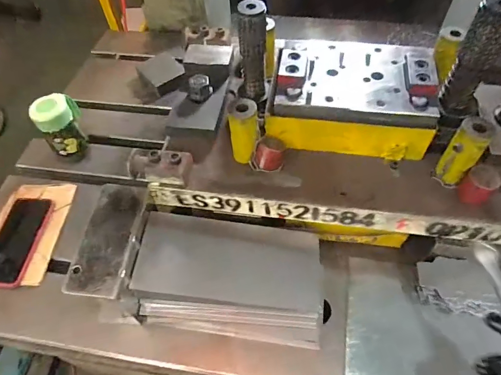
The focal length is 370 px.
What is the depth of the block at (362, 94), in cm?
56.7
